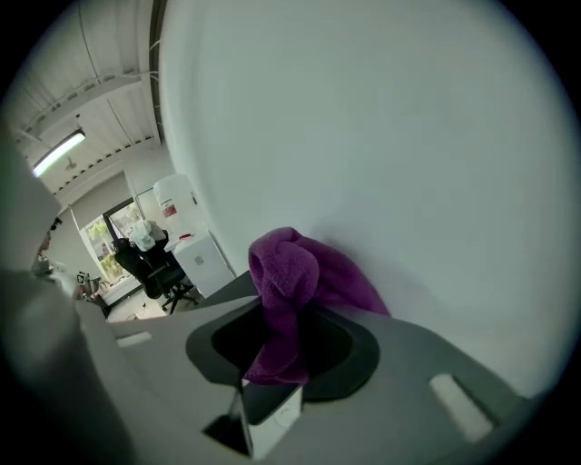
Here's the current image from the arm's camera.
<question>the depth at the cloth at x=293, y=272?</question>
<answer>Roughly 90 mm.</answer>
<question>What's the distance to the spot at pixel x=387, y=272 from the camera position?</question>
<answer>Somewhere near 108 mm.</answer>
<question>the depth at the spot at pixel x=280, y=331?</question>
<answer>It's 87 mm away.</answer>
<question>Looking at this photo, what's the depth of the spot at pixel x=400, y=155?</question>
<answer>That's 62 mm.</answer>
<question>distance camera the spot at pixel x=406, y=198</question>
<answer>It's about 72 mm away.</answer>
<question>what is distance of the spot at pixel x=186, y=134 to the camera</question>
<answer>384 mm.</answer>
